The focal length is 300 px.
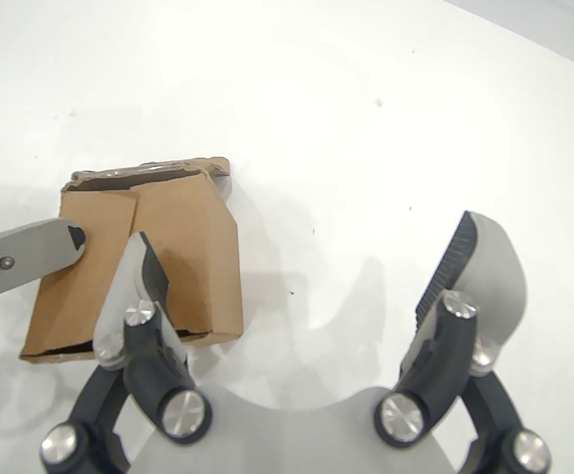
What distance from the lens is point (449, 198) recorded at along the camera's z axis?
0.229 meters

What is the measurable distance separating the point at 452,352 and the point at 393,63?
0.295 metres

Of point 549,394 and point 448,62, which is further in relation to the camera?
point 448,62

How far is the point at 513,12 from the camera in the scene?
127.8 cm

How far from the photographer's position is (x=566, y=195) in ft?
0.756

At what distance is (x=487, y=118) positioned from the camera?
0.835ft

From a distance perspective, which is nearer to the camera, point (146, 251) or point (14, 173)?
point (146, 251)

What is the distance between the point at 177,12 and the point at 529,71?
37.7cm

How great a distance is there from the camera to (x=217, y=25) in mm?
290

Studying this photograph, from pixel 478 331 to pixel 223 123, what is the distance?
0.781ft

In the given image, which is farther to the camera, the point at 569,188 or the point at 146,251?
the point at 569,188

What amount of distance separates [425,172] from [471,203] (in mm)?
42

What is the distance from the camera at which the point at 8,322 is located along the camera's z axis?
19.7 cm

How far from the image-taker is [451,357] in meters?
0.066

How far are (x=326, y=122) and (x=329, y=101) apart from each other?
2.4 cm

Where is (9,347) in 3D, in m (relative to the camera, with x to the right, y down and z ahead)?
(-0.188, 0.076, 0.192)

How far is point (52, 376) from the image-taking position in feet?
0.613

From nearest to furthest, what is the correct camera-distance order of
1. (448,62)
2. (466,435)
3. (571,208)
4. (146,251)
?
1. (146,251)
2. (466,435)
3. (571,208)
4. (448,62)

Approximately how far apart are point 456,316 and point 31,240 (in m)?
0.152

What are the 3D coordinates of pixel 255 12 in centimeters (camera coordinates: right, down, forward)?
(-3.2, -24.5, 29.7)

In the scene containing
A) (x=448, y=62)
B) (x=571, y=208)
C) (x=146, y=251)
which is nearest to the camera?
(x=146, y=251)

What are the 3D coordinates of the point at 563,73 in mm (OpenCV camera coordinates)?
(287, -168, 274)

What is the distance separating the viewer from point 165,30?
0.288 meters
